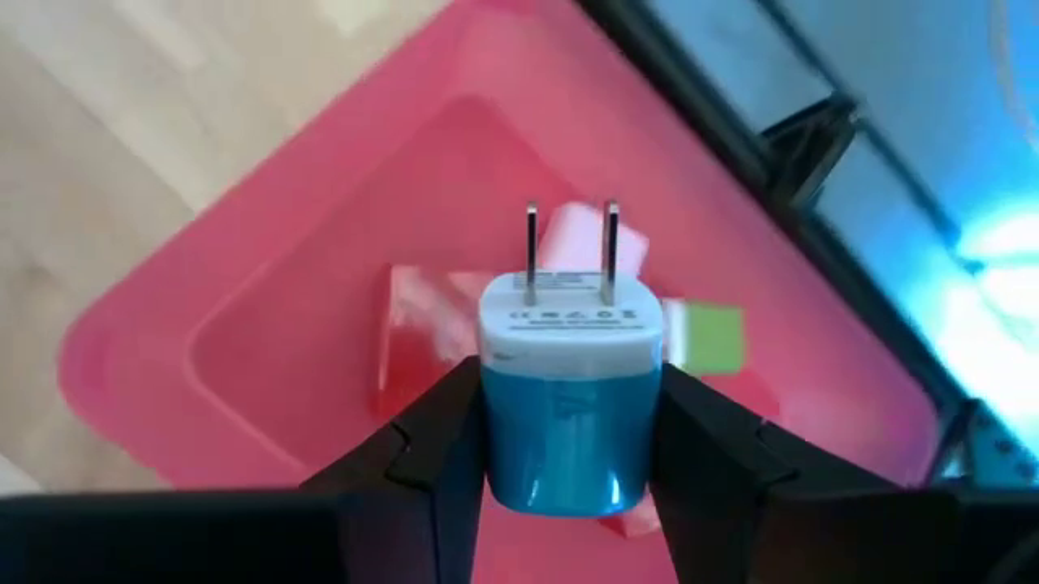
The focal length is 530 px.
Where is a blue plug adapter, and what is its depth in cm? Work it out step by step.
Position in the image: (572, 323)
Endpoints: (482, 365), (661, 357)
Size in pixels = sqrt((661 - 482)**2 + (365 - 357)**2) = 179 px
Real size ~ 2.9 cm
Distance = focal length * real size / size in pixels = 530 * 2.9 / 179 = 8.6 cm
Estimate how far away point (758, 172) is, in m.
0.264
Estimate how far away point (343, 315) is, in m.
0.209
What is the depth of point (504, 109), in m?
0.239
